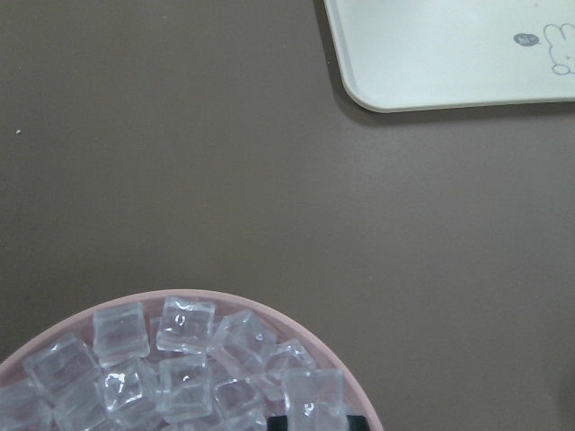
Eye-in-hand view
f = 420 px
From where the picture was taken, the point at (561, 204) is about 14 in away.
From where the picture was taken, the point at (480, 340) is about 12 in away.
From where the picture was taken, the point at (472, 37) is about 16 in away.
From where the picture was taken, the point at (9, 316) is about 11 in away.
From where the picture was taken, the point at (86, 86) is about 13 in away.
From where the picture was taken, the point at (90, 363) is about 8 in away.
